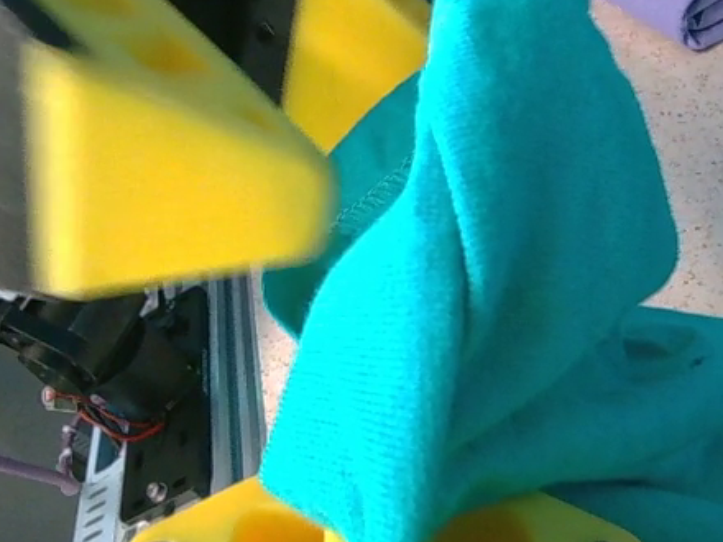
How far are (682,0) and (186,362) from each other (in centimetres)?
44.4

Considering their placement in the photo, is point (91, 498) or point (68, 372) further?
point (91, 498)

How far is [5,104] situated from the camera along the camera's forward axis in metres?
0.08

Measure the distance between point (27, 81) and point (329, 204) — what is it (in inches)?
1.51

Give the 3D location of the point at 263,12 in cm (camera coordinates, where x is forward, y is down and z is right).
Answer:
(15.6, -6.4, -2.4)

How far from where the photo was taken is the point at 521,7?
0.06 metres

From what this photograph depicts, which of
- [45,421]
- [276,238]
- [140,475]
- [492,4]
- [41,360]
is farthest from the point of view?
[45,421]

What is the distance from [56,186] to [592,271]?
2.49 inches

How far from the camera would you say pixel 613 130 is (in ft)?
0.22

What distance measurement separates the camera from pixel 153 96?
7.4 centimetres

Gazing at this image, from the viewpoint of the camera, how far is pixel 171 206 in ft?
0.26

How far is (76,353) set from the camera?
40.1 cm

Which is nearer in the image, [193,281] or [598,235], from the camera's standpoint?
[598,235]

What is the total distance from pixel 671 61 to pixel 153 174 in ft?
1.57

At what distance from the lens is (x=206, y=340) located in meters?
0.53

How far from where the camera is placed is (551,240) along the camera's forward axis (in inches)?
2.61

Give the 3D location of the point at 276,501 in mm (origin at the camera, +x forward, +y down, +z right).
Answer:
(71, 25, -9)

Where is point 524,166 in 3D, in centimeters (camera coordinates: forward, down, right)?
(6.2, -1.0, 1.6)

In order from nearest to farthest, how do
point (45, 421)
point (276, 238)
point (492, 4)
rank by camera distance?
point (492, 4), point (276, 238), point (45, 421)

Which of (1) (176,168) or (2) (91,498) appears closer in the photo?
(1) (176,168)

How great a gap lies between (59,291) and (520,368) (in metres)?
0.06

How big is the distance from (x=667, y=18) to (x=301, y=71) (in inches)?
15.54

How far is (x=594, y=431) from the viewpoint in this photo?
7.6 centimetres
